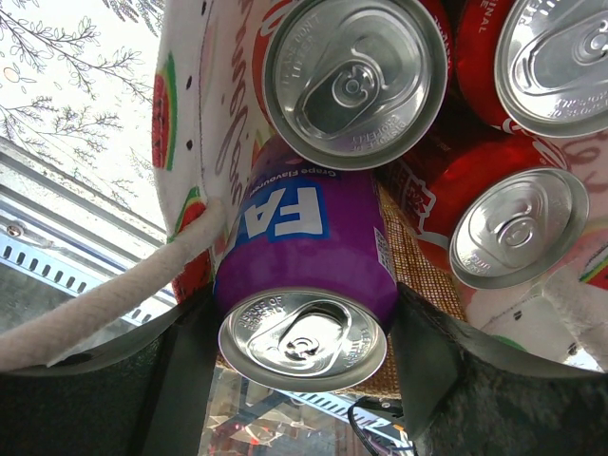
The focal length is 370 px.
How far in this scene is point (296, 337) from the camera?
4.53 inches

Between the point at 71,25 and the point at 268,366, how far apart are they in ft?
0.72

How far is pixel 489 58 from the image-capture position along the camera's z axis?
0.10 meters

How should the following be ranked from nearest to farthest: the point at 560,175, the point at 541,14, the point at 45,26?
the point at 541,14 → the point at 560,175 → the point at 45,26

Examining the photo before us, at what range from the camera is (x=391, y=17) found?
0.323ft

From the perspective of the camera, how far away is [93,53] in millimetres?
219

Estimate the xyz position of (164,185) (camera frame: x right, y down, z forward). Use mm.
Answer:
(-40, -13, 103)

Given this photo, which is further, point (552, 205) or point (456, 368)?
point (552, 205)

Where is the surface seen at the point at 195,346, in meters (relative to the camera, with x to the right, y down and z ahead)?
(-0.032, 0.033, 0.106)

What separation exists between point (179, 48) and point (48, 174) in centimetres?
23.7

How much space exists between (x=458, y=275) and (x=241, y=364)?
9.1cm

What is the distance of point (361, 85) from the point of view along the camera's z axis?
4.27 inches

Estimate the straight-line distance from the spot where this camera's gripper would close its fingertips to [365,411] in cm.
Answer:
36.1

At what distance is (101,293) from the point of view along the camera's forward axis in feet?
0.28

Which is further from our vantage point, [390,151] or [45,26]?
[45,26]

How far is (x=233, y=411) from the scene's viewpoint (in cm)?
47.3

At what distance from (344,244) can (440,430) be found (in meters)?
0.05

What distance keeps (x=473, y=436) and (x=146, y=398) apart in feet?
0.21

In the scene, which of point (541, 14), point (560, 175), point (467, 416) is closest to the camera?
point (467, 416)

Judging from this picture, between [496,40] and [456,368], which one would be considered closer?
[456,368]

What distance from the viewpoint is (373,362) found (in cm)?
12.3

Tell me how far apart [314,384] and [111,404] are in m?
0.08

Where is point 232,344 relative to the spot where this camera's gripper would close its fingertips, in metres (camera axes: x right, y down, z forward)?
(-0.023, 0.017, -0.030)

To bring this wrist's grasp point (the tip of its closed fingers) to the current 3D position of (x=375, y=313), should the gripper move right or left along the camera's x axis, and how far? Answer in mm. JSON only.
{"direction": "right", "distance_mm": 21}

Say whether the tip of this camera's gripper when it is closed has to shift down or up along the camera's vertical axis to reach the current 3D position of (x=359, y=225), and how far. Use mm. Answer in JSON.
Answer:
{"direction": "up", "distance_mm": 21}

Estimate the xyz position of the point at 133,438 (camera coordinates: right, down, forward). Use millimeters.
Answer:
(-33, 39, 70)

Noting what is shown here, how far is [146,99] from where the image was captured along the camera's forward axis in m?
0.23
